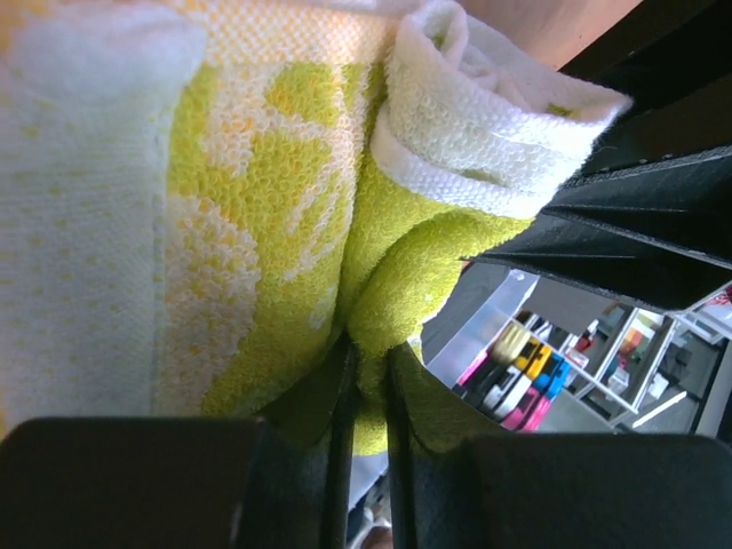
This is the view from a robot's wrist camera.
How far is the spot at [183, 403] from where the picture was taken (centimeters)? Roughly is fine. Just the number.
Answer:
11
Compare the depth of the spot at [573, 53] and the spot at [340, 426]. Which is farther?
Answer:
spot at [573, 53]
From this vantage point, how far off is the spot at [18, 329] (centimeters)? Roughly is fine. Just the number.
Answer:
7
